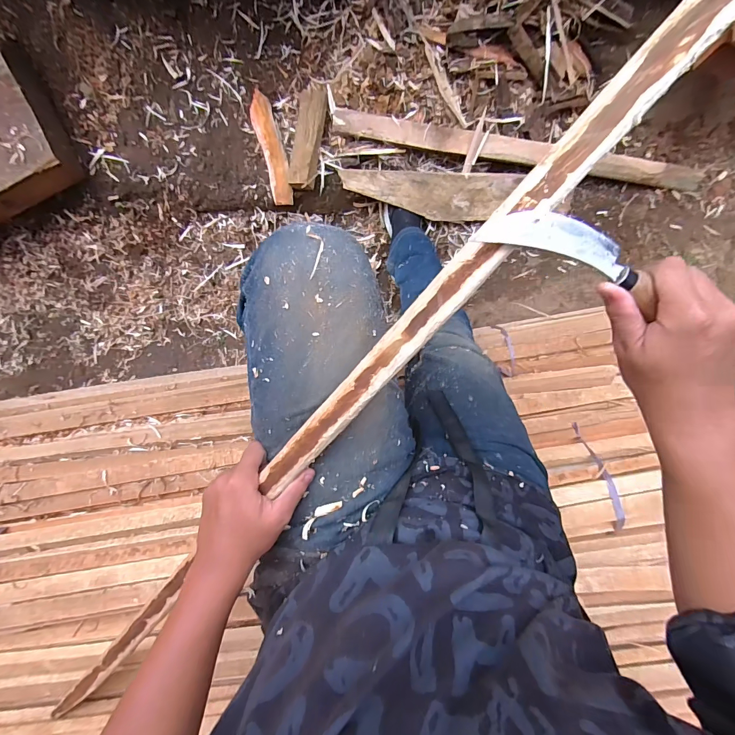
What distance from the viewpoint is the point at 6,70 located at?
772 millimetres

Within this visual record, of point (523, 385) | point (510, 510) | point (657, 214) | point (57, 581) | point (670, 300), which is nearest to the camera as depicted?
point (670, 300)

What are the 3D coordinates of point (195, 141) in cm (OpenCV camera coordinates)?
(-42.3, -55.5, 91.2)

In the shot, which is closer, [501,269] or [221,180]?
[221,180]

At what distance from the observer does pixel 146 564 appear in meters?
0.579

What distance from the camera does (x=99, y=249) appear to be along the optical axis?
3.329 feet

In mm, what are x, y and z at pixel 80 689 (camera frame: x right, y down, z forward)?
(-432, 486, 560)

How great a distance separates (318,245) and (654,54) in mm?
243

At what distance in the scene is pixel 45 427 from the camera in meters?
0.759

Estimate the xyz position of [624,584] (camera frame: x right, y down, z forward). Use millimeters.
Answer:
(404, 341, 584)

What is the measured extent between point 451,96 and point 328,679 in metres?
1.101

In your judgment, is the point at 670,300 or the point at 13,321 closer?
the point at 670,300

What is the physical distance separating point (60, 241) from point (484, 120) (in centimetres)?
114.3

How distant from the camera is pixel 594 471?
61.2 centimetres

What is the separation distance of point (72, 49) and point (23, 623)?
1.180 meters

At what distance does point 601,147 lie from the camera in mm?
230

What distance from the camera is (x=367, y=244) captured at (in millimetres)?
1033

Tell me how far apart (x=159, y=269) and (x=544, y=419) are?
3.436ft

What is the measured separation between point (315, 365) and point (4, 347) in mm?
1136

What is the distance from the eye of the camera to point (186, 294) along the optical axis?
1.032 meters

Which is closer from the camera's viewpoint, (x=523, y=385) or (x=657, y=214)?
(x=523, y=385)

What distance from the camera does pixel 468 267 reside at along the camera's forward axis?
0.873ft

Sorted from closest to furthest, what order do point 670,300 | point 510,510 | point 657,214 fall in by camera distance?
point 670,300, point 510,510, point 657,214
